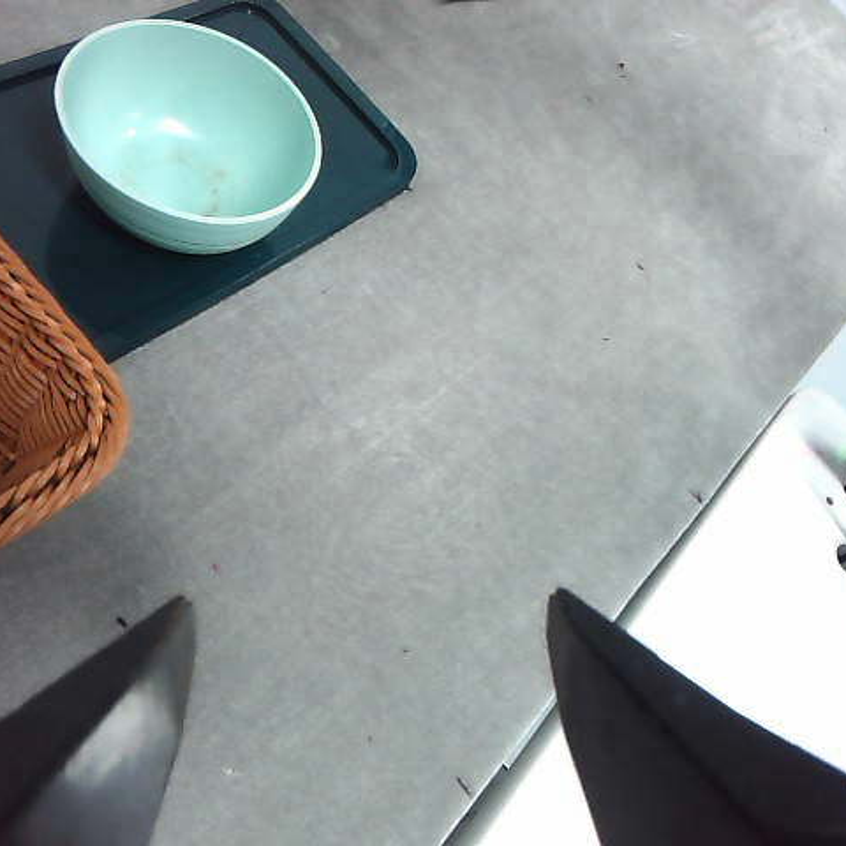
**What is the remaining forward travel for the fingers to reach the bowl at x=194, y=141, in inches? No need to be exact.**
14 in

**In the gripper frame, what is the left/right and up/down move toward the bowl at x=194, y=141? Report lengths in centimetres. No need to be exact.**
10 cm left, 6 cm up

